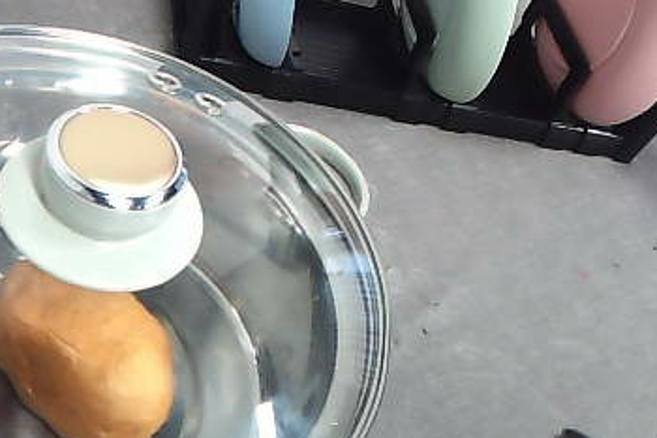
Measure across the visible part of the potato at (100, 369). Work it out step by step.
True size: about 8.8 cm
Opposite edges: (2, 281), (161, 424)
Size in pixels = sqrt((161 - 2)^2 + (424 - 281)^2) = 214 px
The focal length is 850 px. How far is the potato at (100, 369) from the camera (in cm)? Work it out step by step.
Depth = focal length * true size / size in pixels = 850 * 8.8 / 214 = 35.0 cm
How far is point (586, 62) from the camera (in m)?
0.67
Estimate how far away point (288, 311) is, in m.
0.40
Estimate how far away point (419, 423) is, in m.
0.50
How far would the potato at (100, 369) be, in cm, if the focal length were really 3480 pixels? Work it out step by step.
Depth = focal length * true size / size in pixels = 3480 * 8.8 / 214 = 143.1 cm
